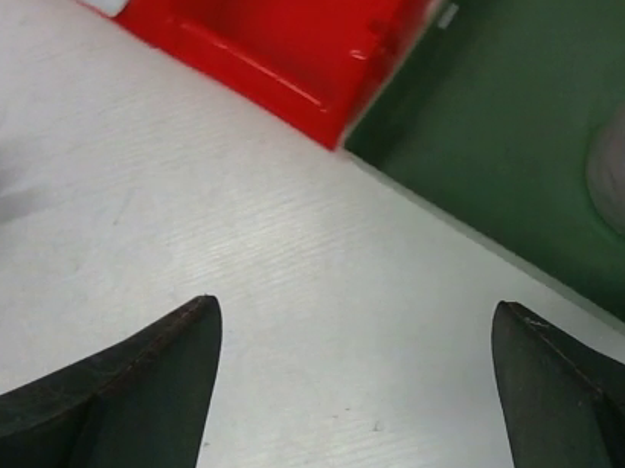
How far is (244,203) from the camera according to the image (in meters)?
0.36

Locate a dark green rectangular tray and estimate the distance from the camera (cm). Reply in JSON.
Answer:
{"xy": [552, 131], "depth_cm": 33.0}

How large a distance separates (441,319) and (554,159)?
11.1 centimetres

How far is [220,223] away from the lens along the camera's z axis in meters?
0.36

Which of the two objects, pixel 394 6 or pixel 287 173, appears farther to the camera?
pixel 287 173

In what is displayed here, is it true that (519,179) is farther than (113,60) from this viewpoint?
No

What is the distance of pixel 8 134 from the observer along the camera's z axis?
39.0 centimetres

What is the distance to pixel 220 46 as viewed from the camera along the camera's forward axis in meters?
0.32

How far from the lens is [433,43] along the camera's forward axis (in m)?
0.32

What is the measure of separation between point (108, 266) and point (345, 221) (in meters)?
0.15

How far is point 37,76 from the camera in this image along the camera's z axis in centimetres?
38.8

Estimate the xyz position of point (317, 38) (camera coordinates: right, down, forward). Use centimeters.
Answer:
(0.4, -11.5, 35.4)

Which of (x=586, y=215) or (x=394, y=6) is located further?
(x=586, y=215)

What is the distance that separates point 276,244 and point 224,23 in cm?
13.5

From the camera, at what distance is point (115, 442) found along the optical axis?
8.9cm

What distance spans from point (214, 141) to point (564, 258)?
215 mm

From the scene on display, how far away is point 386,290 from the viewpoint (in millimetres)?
344

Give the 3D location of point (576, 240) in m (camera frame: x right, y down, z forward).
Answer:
(0.148, 0.003, 0.324)
